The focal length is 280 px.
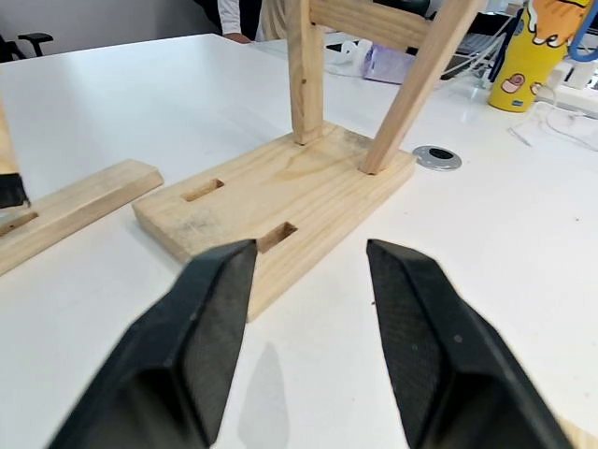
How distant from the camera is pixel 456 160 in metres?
0.336

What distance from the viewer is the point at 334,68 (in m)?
0.610

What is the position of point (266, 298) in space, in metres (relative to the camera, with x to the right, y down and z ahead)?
(-0.023, 0.038, 0.178)

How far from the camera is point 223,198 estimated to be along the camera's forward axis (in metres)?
0.228

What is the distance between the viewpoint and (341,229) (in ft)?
0.732

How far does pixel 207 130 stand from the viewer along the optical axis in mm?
367

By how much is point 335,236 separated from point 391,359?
144 millimetres

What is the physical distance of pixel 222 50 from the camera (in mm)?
664

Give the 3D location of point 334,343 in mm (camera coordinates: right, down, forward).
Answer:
(18, 63, 170)

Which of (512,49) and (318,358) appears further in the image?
(512,49)

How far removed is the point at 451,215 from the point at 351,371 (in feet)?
0.593

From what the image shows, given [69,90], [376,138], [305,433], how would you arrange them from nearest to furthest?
1. [305,433]
2. [376,138]
3. [69,90]

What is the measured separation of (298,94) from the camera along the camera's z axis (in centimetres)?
27.8

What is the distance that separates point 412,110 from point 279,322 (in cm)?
18.9

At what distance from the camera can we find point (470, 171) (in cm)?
32.5

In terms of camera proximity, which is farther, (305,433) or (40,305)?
(40,305)

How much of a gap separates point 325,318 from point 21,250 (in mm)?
219

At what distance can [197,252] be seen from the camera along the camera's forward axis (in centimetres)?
18.5

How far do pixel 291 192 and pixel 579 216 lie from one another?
0.925 feet

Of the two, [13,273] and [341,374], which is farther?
[13,273]

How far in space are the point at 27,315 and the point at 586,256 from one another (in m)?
0.413

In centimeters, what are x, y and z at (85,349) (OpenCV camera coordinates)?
(-12.5, 6.3, 16.2)

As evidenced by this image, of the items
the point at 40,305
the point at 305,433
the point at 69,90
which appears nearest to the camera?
the point at 305,433
